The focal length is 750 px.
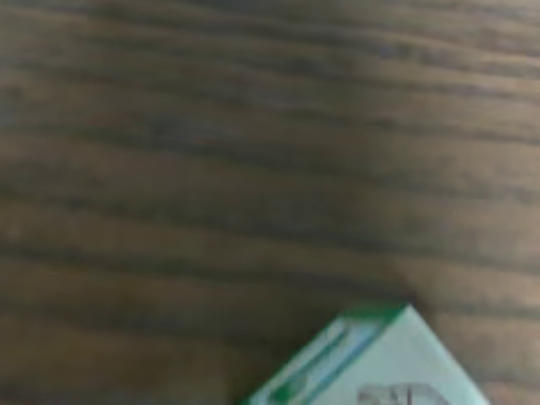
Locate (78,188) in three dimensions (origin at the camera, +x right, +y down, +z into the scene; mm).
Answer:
(-35, -2, 133)

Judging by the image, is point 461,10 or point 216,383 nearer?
point 216,383

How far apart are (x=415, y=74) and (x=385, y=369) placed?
2.67 inches

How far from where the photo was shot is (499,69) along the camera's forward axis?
16.0 centimetres

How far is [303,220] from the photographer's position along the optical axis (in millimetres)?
144

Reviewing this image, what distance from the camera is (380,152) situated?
150 millimetres

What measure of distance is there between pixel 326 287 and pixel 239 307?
0.017 metres

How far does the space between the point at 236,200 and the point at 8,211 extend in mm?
42

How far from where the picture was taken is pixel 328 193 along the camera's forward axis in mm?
146

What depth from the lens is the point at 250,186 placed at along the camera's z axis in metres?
0.142

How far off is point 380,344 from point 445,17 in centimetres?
7.8

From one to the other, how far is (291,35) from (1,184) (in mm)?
63

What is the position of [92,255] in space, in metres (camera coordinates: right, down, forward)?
(-0.032, 0.010, 0.132)

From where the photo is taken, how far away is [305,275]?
0.466ft

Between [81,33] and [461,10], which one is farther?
[461,10]

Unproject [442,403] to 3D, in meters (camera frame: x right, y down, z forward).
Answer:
(0.026, 0.031, 0.113)

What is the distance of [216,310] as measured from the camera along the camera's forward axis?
0.136 metres

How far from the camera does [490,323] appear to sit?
150 millimetres

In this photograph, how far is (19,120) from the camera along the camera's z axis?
0.133 meters
